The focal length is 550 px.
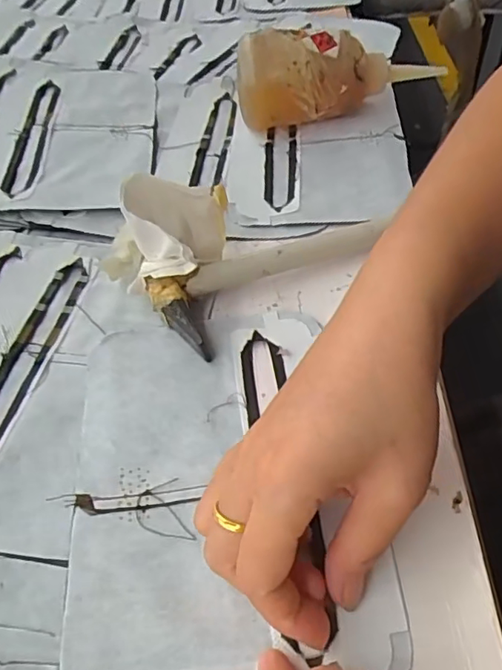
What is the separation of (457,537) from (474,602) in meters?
0.03

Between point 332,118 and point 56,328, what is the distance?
26.8cm

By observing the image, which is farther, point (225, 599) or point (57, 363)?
point (57, 363)

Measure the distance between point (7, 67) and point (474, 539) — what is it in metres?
0.52

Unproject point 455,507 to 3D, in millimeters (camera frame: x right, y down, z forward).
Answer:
(87, 74, 233)

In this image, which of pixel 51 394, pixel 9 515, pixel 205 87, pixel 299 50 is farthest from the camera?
pixel 205 87

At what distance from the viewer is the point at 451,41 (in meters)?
1.10

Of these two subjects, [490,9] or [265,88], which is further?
[490,9]

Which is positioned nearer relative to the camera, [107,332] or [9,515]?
[9,515]

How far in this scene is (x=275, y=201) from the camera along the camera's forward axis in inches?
15.31

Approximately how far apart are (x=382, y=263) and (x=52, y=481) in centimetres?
17.7

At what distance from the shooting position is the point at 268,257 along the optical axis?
1.074 feet

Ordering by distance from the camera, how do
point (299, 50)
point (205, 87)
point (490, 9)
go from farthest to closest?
point (490, 9), point (205, 87), point (299, 50)

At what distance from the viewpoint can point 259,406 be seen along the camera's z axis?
0.932 ft

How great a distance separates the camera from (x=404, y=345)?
0.19 meters

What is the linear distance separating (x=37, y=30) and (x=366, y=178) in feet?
1.41

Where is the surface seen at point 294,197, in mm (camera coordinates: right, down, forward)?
(30, -94, 384)

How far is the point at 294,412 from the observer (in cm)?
19.4

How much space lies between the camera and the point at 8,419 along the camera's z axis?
0.926ft

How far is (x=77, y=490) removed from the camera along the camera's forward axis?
0.25 m

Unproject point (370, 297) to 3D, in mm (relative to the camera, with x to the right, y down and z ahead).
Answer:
(46, -14, 216)

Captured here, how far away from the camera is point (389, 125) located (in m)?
0.44

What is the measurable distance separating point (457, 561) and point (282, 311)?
0.525ft
